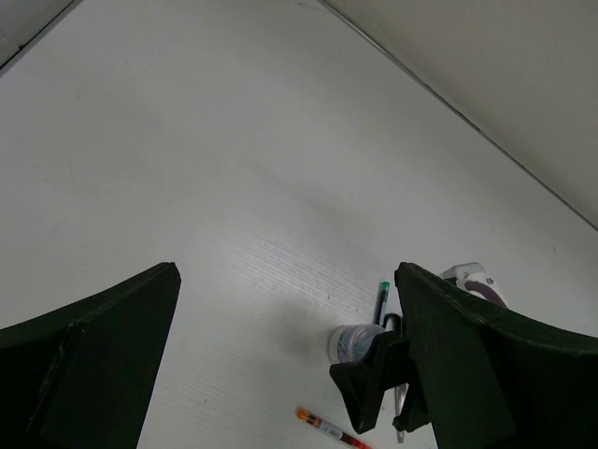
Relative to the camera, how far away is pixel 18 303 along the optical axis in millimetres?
320

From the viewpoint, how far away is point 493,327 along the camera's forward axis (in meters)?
0.081

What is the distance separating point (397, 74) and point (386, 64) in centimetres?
2.6

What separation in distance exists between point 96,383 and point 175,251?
31.1 centimetres

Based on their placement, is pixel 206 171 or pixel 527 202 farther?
pixel 527 202

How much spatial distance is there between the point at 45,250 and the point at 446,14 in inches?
24.19

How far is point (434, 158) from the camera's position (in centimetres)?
60.0

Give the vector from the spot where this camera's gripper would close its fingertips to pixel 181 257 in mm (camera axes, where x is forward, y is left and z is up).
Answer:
(241, 122, -14)

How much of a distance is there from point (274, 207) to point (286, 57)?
8.94 inches

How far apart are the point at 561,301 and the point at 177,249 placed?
26.22 inches

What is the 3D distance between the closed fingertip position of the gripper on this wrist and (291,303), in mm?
291

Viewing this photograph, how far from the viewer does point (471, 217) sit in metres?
0.604

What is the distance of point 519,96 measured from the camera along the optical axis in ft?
2.028

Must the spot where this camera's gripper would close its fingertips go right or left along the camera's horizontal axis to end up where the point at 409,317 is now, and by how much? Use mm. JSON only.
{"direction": "right", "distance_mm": 47}

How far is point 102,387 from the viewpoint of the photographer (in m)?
0.093

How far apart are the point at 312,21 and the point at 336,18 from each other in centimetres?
5.0

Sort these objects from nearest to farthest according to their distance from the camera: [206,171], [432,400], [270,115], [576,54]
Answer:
[432,400] < [206,171] < [270,115] < [576,54]

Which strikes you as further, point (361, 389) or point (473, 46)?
point (473, 46)

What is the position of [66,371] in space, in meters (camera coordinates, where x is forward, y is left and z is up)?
(0.079, 0.051, -0.031)

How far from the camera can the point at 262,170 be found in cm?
45.7

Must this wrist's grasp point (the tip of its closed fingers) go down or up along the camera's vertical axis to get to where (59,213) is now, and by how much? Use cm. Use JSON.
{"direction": "up", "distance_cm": 3.2}

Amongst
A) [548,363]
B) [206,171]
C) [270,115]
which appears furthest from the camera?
[270,115]

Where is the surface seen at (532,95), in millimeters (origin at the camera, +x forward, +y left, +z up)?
(608, -388, 225)

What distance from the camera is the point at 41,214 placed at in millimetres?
344

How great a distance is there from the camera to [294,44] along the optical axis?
0.531m

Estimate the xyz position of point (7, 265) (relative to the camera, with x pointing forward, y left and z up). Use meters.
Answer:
(0.323, 0.263, -0.032)

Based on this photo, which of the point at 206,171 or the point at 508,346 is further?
the point at 206,171
